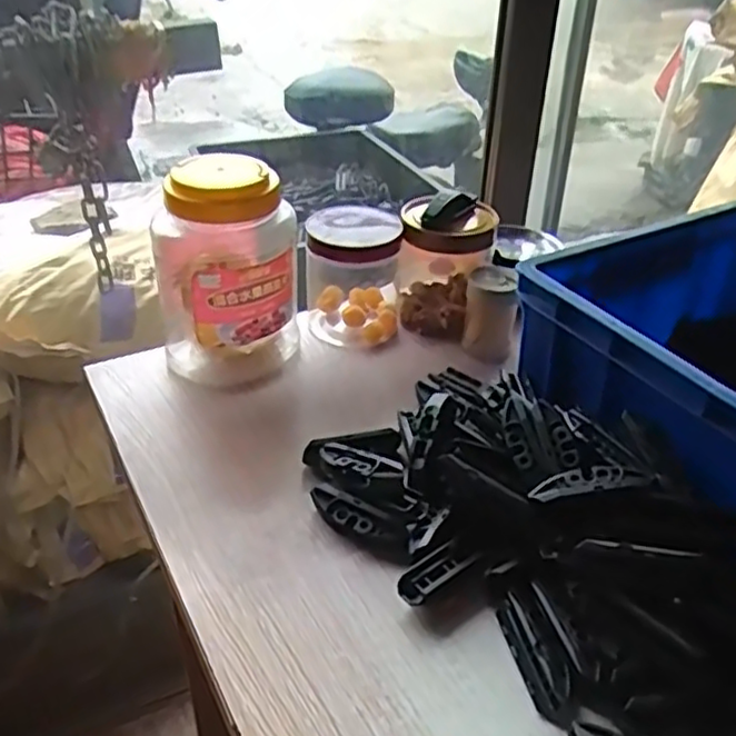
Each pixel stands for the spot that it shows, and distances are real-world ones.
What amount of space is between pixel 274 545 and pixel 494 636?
150mm

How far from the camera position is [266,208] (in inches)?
21.76

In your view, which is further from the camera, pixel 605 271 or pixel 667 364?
pixel 605 271

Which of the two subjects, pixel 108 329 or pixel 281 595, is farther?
pixel 108 329

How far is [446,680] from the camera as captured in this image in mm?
397

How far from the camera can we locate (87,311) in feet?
3.540

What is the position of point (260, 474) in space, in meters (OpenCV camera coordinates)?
(-0.079, 0.078, 0.540)

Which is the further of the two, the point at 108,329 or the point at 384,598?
the point at 108,329

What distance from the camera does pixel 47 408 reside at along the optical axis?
1.249 m

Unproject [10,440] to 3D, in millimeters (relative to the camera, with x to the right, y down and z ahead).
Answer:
(-550, 112, 1130)

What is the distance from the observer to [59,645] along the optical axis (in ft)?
3.751

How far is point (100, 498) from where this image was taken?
3.887 feet

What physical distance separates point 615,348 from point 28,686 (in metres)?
1.059

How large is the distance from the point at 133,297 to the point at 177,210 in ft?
1.994

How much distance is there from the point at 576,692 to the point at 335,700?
0.125 m

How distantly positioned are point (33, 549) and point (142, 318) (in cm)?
43.6

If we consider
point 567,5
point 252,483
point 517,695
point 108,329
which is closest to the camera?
point 517,695

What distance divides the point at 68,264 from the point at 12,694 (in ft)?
2.151

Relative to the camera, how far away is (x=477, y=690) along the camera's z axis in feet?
1.286

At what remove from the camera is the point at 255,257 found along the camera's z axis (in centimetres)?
55.9

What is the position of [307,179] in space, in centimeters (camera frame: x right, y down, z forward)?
(-13.3, -41.3, 160.7)

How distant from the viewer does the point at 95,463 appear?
47.86 inches

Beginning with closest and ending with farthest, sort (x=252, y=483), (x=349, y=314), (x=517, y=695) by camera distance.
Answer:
(x=517, y=695) → (x=252, y=483) → (x=349, y=314)
